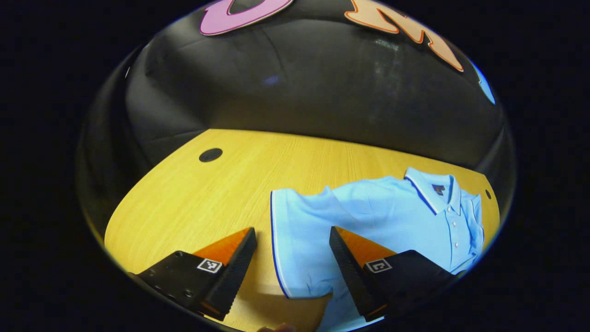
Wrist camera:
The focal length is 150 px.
Operator: How much distance lies between the wooden table at [193, 198] and the point at [191, 222], point to point? Use a full sentence.
Robot: distance from the wooden table at [193, 198] to the point at [191, 222] is roughly 4 cm
Operator: i need the depth for the wooden table at [193, 198]
Use a full sentence.
Robot: The z-distance from the camera to the wooden table at [193, 198] is 16 cm.
Operator: Is the point at [383, 153] farther from the camera than the point at [179, 219]? Write 1 for yes and 0 for no.
Robot: 1
